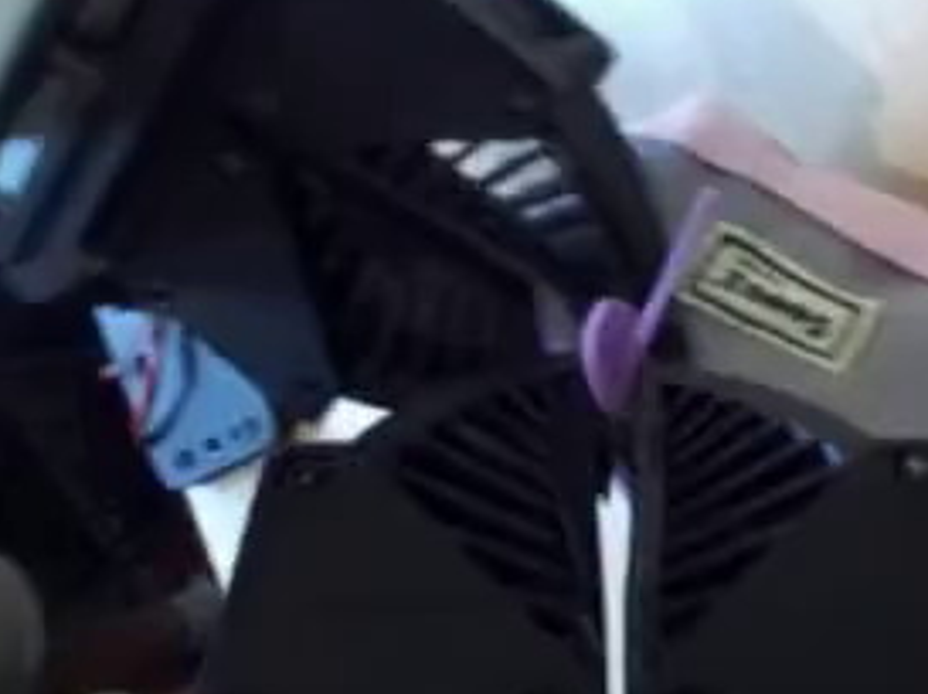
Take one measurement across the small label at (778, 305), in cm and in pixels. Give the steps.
Physical span ≈ 1.7 cm
Opposite edges: (761, 339), (798, 266)
Apparent span = sqrt((798 - 761)^2 + (339 - 266)^2) = 82 px
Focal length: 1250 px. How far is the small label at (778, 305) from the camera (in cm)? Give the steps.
Distance from the camera = focal length * physical span / apparent span = 1250 * 1.7 / 82 = 25.9 cm
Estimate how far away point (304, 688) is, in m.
0.12
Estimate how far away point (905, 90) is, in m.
0.31
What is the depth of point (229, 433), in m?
0.44
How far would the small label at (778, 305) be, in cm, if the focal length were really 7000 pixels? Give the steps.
Distance from the camera = focal length * physical span / apparent span = 7000 * 1.7 / 82 = 145.1 cm
